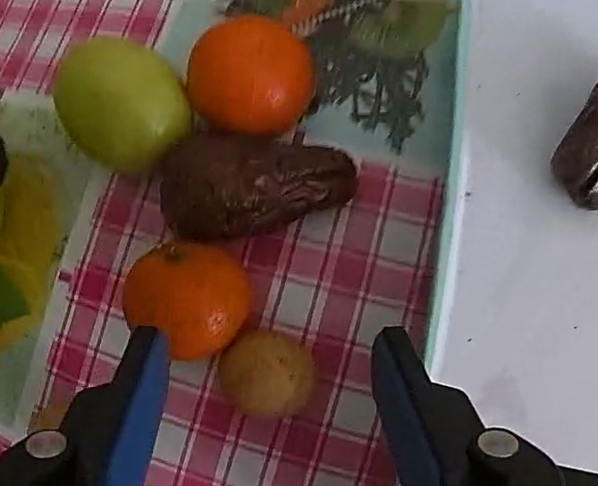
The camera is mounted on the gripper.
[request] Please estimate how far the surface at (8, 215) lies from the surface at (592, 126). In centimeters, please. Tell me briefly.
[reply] Just about 19.1 cm.
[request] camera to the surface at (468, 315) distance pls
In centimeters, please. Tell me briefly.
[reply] 15.0 cm.
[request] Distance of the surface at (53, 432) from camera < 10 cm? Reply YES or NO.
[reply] YES
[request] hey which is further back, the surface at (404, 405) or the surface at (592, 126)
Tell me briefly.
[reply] Looks like the surface at (592, 126).
